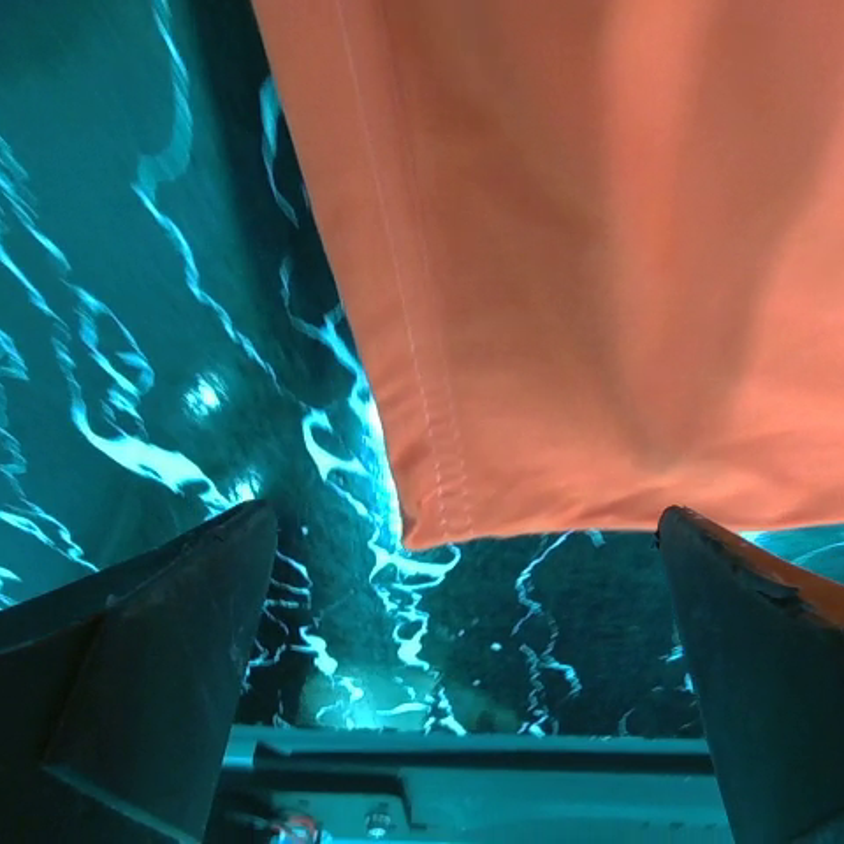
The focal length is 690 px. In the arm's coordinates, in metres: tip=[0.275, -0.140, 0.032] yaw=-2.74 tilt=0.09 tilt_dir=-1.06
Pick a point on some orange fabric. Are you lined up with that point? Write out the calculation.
Orange fabric: pixel (698, 254)
Spot straight below the gripper: (470, 452)
Offset right in the picture ≈ 0.042 m
Offset up in the picture ≈ 0.053 m
Picture right, in the arm's axes = (cos(yaw), sin(yaw)) = (cos(-2.74), sin(-2.74)) = (-0.920, -0.391)
Picture up, in the arm's axes = (-sin(yaw), cos(yaw)) = (0.391, -0.920)
Move = offset right * picture right + offset up * picture up = 0.042 * (-0.920, -0.391) + 0.053 * (0.391, -0.920) = (-0.018, -0.065) m
New position = tip + move = (0.275, -0.140) + (-0.018, -0.065) = (0.257, -0.205) m
Distance to move = sqrt((-0.018)^2 + (-0.065)^2) = 0.067 m
Lined up (within 0.02 m)? 0.067 >= 0.02, so no
